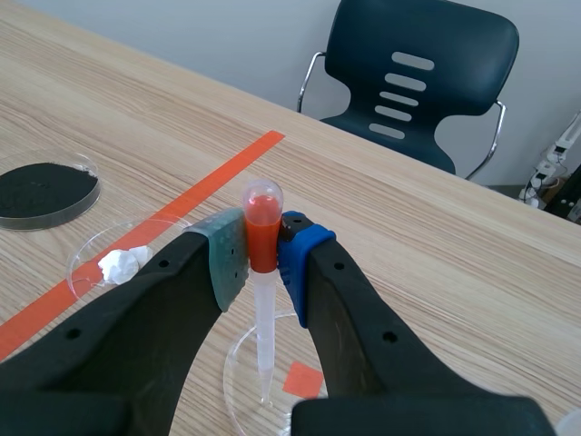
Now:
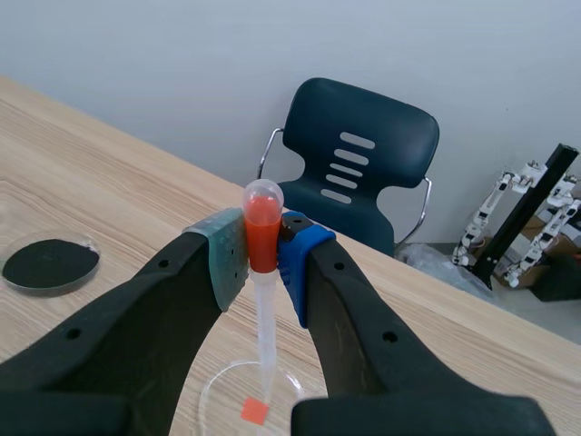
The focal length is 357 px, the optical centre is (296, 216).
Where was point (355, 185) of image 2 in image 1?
[409, 117]
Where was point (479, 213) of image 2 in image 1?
[555, 148]
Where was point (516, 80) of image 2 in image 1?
out of view
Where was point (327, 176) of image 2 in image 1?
[376, 108]
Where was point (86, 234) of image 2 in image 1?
[85, 157]
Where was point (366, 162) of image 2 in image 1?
[423, 87]
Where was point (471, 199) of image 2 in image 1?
[546, 132]
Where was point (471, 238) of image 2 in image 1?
[543, 178]
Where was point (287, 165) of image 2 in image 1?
[330, 97]
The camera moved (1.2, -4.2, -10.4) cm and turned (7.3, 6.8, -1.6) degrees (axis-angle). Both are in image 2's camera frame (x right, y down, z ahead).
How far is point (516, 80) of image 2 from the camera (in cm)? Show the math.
In image 1: out of view, so can't triangulate
Depth by eye: about 127.2 cm
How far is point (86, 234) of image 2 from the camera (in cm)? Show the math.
In image 1: (85, 157)
Lens distortion: small
Without the rotation = (85, 157) rotated by (-7.3, -6.8, 1.6) degrees = (28, 193)
Disparity in x = 28 - 86 = -58 px
Pixels from centre = 28 - 296 = -268 px
Depth = (focal length * move right - pixels from centre * move ahead) / disparity = (357 * 1.2 - (-268) * (-10.4)) / (-58) = (428.4 - 2787.2) / (-58) = -2358.8 / (-58) = 40.7 cm
